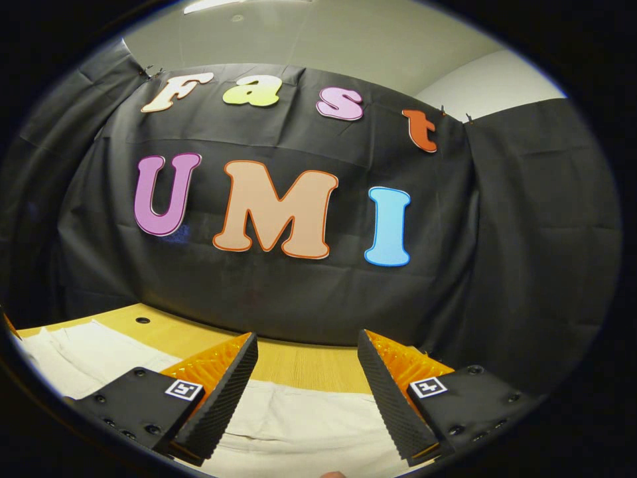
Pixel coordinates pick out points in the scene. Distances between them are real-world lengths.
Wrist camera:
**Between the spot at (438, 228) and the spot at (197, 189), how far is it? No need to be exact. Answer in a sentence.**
It comes to 858 mm.

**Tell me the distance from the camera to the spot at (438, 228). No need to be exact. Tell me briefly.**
Approximately 726 mm.

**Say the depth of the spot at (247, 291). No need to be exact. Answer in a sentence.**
The camera is 604 mm from the spot at (247, 291).

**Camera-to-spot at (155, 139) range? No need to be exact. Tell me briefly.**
Around 517 mm.

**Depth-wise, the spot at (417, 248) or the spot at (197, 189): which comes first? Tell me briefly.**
the spot at (197, 189)

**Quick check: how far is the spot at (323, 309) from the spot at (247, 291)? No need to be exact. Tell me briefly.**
Roughly 243 mm.

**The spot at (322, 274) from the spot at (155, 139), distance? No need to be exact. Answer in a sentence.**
That's roughly 813 mm.

